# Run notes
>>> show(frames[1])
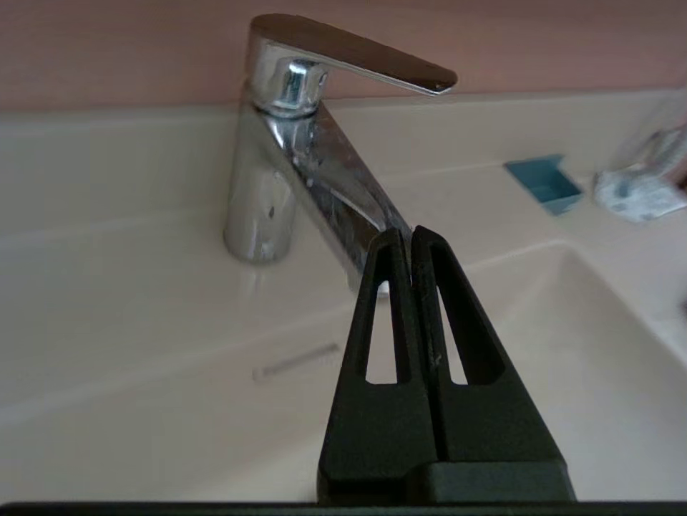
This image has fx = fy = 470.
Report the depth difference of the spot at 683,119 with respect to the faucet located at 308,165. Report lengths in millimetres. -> Roughly 402 millimeters
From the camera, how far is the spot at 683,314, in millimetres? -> Roughly 486 millimeters
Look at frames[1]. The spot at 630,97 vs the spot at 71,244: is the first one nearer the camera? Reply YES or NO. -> NO
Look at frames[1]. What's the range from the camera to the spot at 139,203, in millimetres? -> Roughly 345 millimeters
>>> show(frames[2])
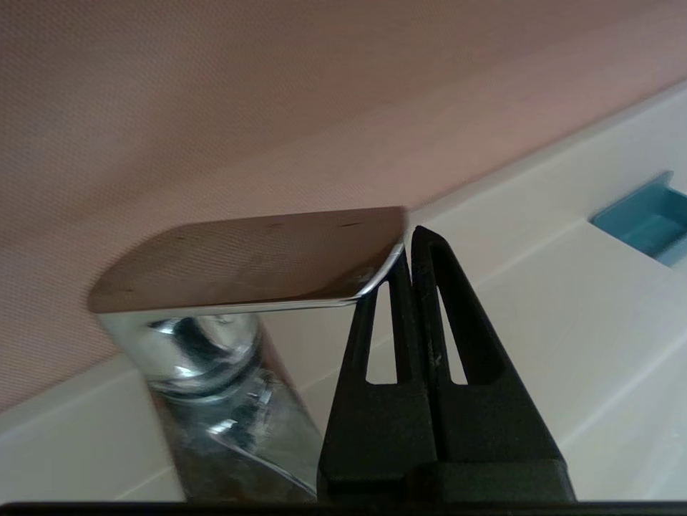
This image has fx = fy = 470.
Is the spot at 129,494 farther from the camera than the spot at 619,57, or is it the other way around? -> The spot at 619,57
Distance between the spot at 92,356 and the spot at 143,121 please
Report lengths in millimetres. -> Roughly 128 millimeters
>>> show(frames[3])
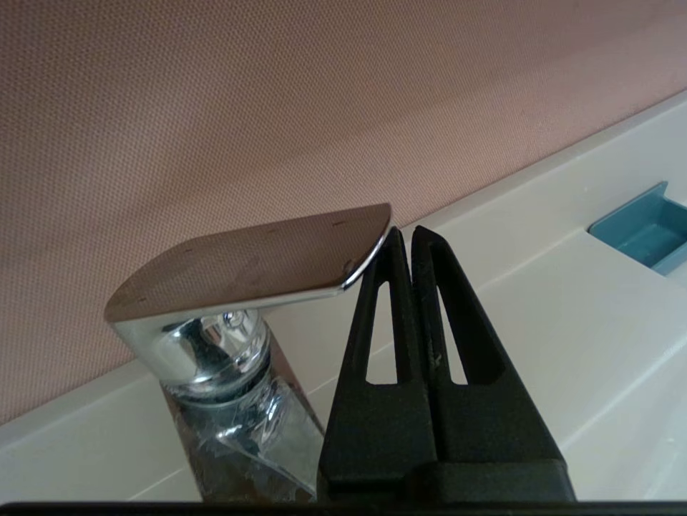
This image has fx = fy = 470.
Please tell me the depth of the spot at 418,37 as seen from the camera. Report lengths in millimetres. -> Roughly 250 millimeters
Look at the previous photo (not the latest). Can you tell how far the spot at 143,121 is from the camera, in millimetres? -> Roughly 204 millimeters
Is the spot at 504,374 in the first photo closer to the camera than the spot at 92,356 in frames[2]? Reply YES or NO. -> YES
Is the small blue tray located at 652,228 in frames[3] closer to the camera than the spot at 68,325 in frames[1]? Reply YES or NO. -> NO
